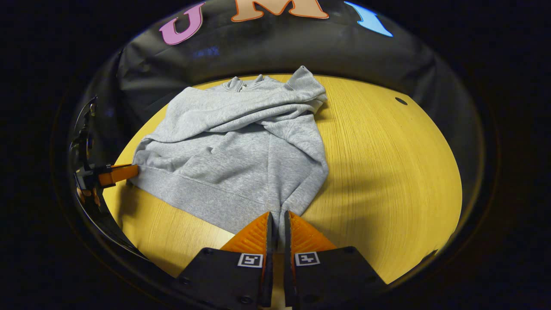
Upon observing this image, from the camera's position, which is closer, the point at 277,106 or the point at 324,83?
the point at 277,106

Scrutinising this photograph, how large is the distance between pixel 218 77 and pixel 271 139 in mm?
562

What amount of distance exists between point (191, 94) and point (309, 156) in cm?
32.5

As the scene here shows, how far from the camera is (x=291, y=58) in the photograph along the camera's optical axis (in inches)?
15.59

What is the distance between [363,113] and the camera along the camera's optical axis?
257 millimetres

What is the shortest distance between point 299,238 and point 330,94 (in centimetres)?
37.9

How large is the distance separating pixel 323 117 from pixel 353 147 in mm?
96

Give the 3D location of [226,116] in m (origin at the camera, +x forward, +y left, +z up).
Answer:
(0.201, 0.079, 0.076)

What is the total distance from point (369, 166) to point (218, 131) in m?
0.246

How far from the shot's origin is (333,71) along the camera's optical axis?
1.344 ft

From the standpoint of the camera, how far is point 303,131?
193mm

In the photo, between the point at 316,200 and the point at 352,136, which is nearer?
the point at 316,200

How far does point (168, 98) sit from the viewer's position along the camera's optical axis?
0.497 meters

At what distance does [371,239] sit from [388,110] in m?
0.369

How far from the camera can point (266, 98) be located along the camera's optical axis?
0.650ft

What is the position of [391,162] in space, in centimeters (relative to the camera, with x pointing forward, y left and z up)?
(16.8, -19.0, -0.8)

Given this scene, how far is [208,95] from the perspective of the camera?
0.887ft

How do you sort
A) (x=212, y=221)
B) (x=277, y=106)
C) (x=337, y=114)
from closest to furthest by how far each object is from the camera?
(x=212, y=221), (x=277, y=106), (x=337, y=114)

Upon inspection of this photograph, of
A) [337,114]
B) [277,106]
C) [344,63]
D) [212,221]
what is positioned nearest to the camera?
[212,221]

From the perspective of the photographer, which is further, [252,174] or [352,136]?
[352,136]

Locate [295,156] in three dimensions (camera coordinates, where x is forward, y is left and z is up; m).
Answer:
(0.183, -0.027, 0.003)

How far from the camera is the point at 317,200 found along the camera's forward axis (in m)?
0.150

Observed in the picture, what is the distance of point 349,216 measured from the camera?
0.428ft
